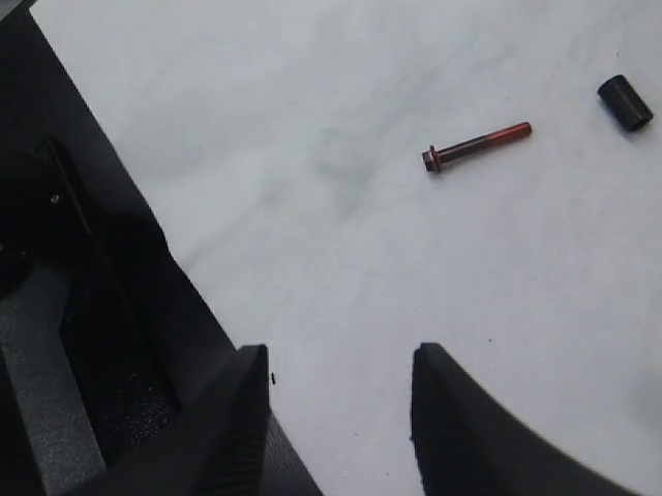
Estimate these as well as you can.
1. In this picture, how far from the camera is the spot at pixel (578, 310) in m? No need to be exact. Return JSON.
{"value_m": 0.31}
2. How far is the spot at pixel (37, 314) from where the picture was taken in m? No need to be exact. Return JSON.
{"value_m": 0.45}
3. what is distance of the spot at pixel (18, 278) to the camera
Use m. No need to be exact. Return JSON.
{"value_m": 0.47}
4. I need to know which of the spot at pixel (574, 342) and the spot at pixel (122, 195) is farther from the camera. Return JSON.
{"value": "spot at pixel (122, 195)"}
5. how far away is the spot at pixel (598, 39) from the camera in this shot
Use m. No need to be exact. Return JSON.
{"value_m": 0.34}
